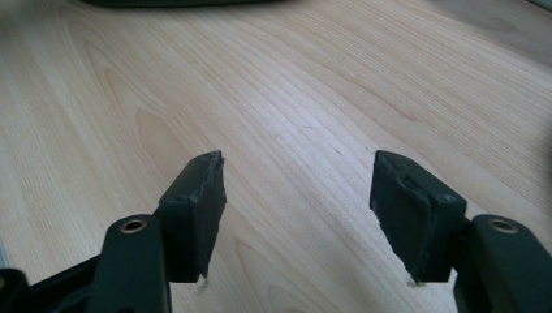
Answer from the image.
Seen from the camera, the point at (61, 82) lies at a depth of 24.3 cm.
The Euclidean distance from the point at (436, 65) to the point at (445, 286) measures 13.3 cm.
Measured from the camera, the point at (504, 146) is 15.7 cm away.
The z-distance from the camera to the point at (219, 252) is 16.4 cm.
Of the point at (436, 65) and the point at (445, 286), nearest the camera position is the point at (445, 286).
